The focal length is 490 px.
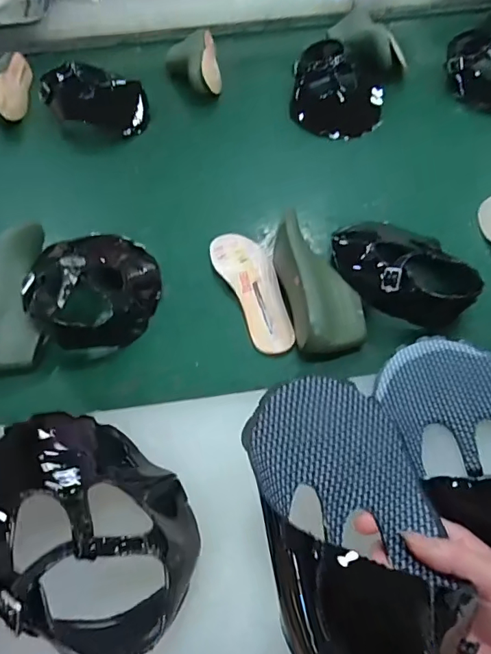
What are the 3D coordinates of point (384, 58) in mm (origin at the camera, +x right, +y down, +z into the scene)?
(237, -459, 833)

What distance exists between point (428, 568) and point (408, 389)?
0.174 meters

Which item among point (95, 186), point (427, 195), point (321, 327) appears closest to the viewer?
point (321, 327)

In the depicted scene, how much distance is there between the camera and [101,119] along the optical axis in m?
0.810

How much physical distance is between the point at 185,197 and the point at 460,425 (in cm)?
65.9

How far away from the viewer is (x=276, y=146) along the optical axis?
35.59 inches

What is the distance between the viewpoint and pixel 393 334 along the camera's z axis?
54.6cm

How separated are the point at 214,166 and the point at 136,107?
167mm

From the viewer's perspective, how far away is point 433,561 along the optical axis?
0.973ft

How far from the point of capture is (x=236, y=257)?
1.953 feet

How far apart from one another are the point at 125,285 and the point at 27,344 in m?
0.121

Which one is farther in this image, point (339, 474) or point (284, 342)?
point (284, 342)

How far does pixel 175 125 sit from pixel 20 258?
1.502 feet

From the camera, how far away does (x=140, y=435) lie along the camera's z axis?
42.5 cm

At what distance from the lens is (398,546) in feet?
1.011

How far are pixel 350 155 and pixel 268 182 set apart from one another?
15.4 centimetres

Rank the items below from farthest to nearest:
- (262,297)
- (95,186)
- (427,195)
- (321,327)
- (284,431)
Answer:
(95,186), (427,195), (262,297), (321,327), (284,431)

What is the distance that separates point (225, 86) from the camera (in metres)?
0.928

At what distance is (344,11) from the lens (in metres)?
0.976

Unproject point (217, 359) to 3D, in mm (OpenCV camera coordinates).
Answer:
(-30, 36, 533)

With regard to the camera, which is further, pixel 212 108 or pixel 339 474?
pixel 212 108

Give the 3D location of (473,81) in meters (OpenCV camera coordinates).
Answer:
(0.385, -0.414, 0.823)

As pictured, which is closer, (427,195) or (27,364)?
(27,364)
